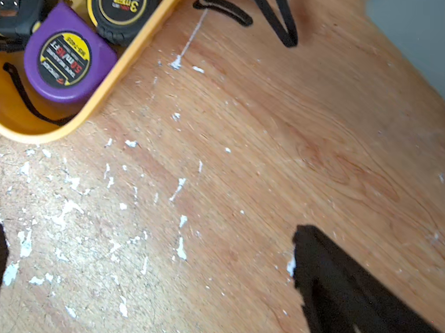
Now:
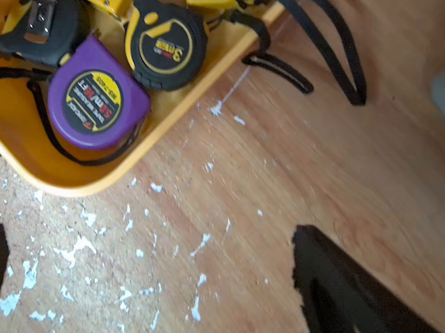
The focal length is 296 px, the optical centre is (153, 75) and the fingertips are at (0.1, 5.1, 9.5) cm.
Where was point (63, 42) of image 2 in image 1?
[33, 12]
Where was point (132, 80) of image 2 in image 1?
[97, 36]
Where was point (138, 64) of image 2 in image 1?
[100, 20]
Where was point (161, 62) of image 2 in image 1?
[120, 14]
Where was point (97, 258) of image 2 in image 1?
[85, 218]
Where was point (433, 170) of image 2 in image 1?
[380, 83]
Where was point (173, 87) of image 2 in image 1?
[133, 35]
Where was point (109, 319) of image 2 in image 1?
[102, 272]
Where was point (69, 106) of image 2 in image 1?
[43, 65]
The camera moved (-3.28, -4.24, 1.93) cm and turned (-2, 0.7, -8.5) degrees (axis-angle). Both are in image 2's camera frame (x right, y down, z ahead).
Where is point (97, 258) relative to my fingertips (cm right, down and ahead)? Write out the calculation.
In image 1: (85, 218)
Lens distortion: small
With the camera's turn undone = (85, 218) rotated by (2, -0.7, 8.5) degrees = (63, 194)
Shift in y = 194 - 258 = -64 px
Pixels from centre = 194 - 75 = 119 px
Depth = (focal length * move down - pixels from centre * move ahead) / shift = (296 * (-4.24) - 119 * 1.93) / (-64) = (-1255.04 - 229.67) / (-64) = -1484.71 / (-64) = 23.2 cm
Right of the camera ≈ -4.4 cm
Down from the camera ≈ 13.4 cm
From the fingertips = (right, down, depth) - fingertips = (-4.4, 13.4, 23.2) - (0.1, 5.1, 9.5) = (-4.5, 8.3, 13.7) cm
Would closing now pinch that exact spot? no
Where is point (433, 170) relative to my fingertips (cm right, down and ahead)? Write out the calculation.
In image 1: (380, 83)
Lens distortion: small, but non-square pixels can throw off triangulation
Depth ≈ 22.4 cm
Right of the camera ≈ 21.2 cm
Down from the camera ≈ 6.7 cm
From the fingertips = (right, down, depth) - fingertips = (21.2, 6.7, 22.4) - (0.1, 5.1, 9.5) = (21.1, 1.6, 12.9) cm
Would closing now pinch that exact spot? no
